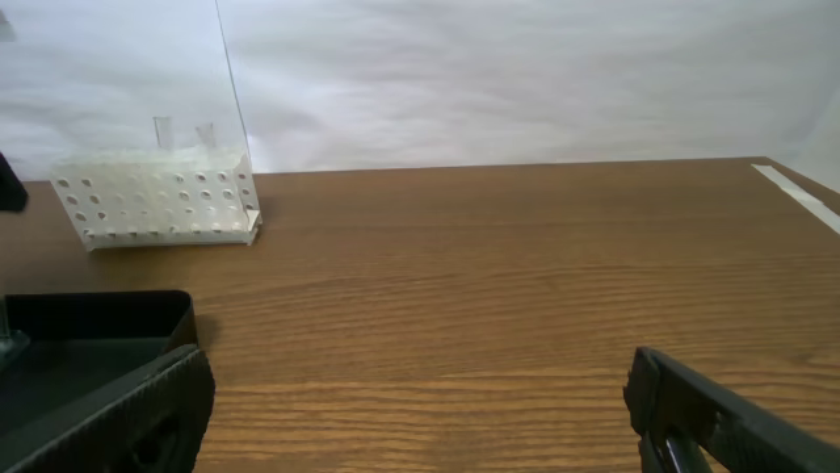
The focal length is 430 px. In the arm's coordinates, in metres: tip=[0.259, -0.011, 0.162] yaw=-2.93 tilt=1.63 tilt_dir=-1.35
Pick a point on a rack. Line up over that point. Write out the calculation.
Rack: at (166, 197)
Where the gripper would land: below the image
Gap right in the image ≈ -0.282 m
Gap up in the image ≈ 0.305 m
Image right, in the arm's axes = (cos(yaw), sin(yaw)) = (cos(-2.93), sin(-2.93)) = (-0.978, -0.210)
Image up, in the arm's axes = (-sin(yaw), cos(yaw)) = (0.210, -0.978)
Move = gap right * image right + gap up * image up = -0.282 * (-0.978, -0.210) + 0.305 * (0.210, -0.978) = (0.340, -0.239) m
New position = tip + move = (0.259, -0.011) + (0.340, -0.239) = (0.599, -0.250) m
Distance to move = sqrt(0.340^2 + (-0.239)^2) = 0.416 m
Already lined up (within 0.02 m)? 0.416 >= 0.02, so no
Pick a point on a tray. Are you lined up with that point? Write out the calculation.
Tray: at (91, 327)
Where the gripper would land: below the image
Gap right in the image ≈ -0.270 m
Gap up in the image ≈ 0.159 m
Image right, in the arm's axes = (cos(yaw), sin(yaw)) = (cos(-2.93), sin(-2.93)) = (-0.978, -0.210)
Image up, in the arm's axes = (-sin(yaw), cos(yaw)) = (0.210, -0.978)
Move = gap right * image right + gap up * image up = -0.270 * (-0.978, -0.210) + 0.159 * (0.210, -0.978) = (0.297, -0.099) m
New position = tip + move = (0.259, -0.011) + (0.297, -0.099) = (0.556, -0.110) m
Distance to move = sqrt(0.297^2 + (-0.099)^2) = 0.313 m
Lined up (within 0.02 m)? 0.313 >= 0.02, so no
